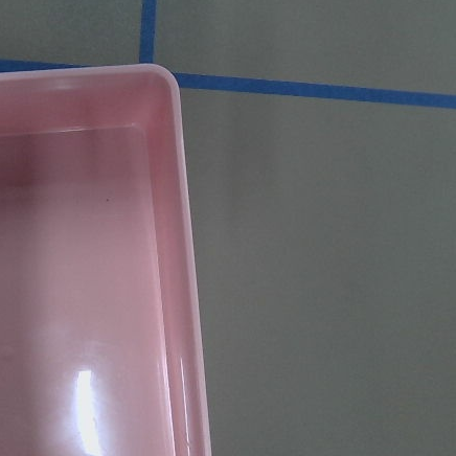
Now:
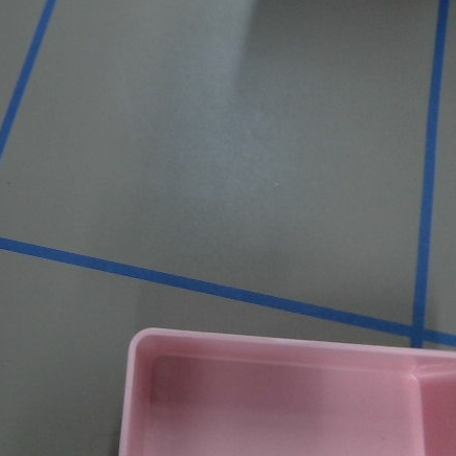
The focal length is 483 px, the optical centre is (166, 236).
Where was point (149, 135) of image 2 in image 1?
out of view
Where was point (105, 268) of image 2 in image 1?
out of view
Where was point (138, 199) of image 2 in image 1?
out of view
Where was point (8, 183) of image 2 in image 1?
out of view
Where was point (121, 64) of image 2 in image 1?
out of view
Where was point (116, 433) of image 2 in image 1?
out of view
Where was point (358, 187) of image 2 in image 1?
out of view
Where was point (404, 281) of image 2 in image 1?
[123, 14]
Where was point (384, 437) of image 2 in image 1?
[107, 198]
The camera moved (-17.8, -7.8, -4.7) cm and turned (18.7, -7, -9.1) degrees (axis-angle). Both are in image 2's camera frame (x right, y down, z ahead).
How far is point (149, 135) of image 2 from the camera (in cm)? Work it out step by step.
In image 1: out of view, so can't triangulate
Depth by eye ≈ 46.4 cm
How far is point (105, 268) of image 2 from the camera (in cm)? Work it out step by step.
In image 1: out of view, so can't triangulate
Depth by eye ≈ 42.7 cm
